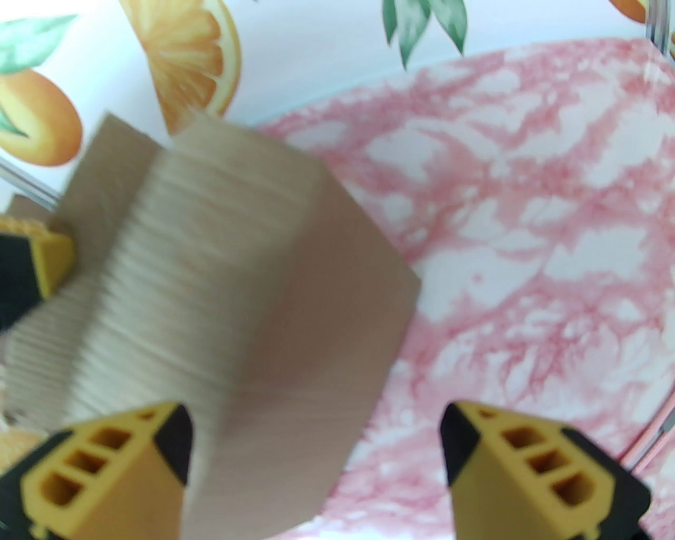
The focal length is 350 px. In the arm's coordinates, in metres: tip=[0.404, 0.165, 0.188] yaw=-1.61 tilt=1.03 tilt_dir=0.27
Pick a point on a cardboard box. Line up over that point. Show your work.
Cardboard box: pixel (237, 295)
Spot straight below the gripper: (430, 417)
Gap right in the image: about -0.032 m
Gap up in the image: about 0.045 m
Image right, in the arm's axes = (cos(yaw), sin(yaw)) = (cos(-1.61), sin(-1.61)) = (-0.039, -0.999)
Image up, in the arm's axes = (-sin(yaw), cos(yaw)) = (0.999, -0.039)
Move = gap right * image right + gap up * image up = -0.032 * (-0.039, -0.999) + 0.045 * (0.999, -0.039) = (0.046, 0.030) m
Target = tip + move = (0.404, 0.165) + (0.046, 0.030) = (0.450, 0.195) m
Length of the move = sqrt(0.046^2 + 0.030^2) = 0.055 m
Already lined up (within 0.02 m)? 0.055 >= 0.02, so no
